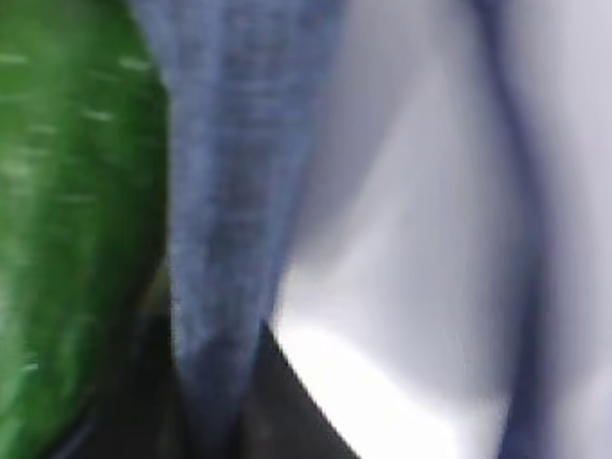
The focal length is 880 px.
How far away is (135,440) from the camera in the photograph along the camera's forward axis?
3.41 inches

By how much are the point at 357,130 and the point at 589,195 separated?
49mm

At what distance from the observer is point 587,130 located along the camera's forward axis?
0.150m

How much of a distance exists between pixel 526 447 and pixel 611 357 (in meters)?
0.025

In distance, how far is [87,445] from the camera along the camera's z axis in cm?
8.5

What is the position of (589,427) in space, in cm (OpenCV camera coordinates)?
(4.7, 3.3, 15.5)

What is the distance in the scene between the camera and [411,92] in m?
0.174

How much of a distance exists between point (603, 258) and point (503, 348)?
0.026 metres

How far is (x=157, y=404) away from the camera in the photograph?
0.314 feet

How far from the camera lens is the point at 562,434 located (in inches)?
6.25

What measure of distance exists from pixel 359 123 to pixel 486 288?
0.042m

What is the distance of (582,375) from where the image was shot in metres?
0.155

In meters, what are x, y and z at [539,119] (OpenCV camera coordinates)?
(0.040, -0.019, 0.156)

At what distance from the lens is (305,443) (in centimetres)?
8.7

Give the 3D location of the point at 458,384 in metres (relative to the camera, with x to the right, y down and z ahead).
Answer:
(0.029, 0.029, 0.173)

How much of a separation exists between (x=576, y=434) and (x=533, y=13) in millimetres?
72

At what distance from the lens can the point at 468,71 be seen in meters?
0.166

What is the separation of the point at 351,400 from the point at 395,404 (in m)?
0.012
